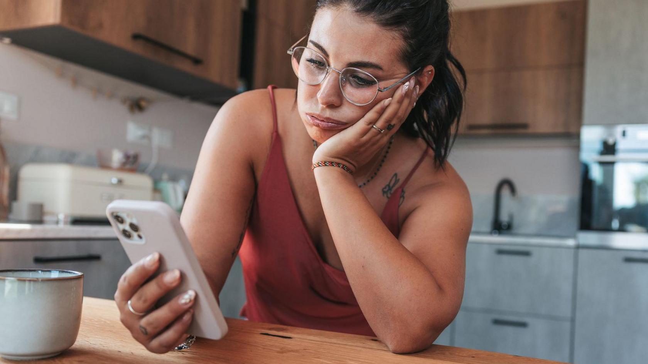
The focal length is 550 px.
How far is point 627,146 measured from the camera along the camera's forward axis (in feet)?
10.2

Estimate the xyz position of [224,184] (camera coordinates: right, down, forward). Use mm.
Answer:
(-186, 4, 1021)

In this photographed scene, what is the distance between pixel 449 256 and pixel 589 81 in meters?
2.76

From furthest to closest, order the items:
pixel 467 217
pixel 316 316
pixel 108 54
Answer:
pixel 108 54 > pixel 316 316 > pixel 467 217

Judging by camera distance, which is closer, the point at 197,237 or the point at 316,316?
the point at 197,237

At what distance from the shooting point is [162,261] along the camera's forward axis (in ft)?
1.91

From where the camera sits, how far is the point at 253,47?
3285mm

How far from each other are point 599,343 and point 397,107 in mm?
2519

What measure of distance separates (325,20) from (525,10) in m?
3.09

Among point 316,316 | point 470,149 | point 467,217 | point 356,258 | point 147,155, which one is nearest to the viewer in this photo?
point 356,258

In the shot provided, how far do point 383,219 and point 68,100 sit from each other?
1.93 meters

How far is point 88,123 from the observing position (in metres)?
2.61

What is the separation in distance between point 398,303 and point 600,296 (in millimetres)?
2601

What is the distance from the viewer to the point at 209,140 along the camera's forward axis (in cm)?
107

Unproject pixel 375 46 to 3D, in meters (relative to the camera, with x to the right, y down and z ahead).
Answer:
(0.09, -0.24, 0.95)

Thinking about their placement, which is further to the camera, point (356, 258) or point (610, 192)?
point (610, 192)

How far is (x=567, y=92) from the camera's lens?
11.5ft

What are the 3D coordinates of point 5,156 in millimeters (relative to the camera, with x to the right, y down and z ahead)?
(-1256, -99, 2160)

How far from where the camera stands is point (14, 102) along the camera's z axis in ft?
7.40

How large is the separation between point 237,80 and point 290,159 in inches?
79.1

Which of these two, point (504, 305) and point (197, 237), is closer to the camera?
point (197, 237)

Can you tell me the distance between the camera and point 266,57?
3.40 m

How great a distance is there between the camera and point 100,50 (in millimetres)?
2312
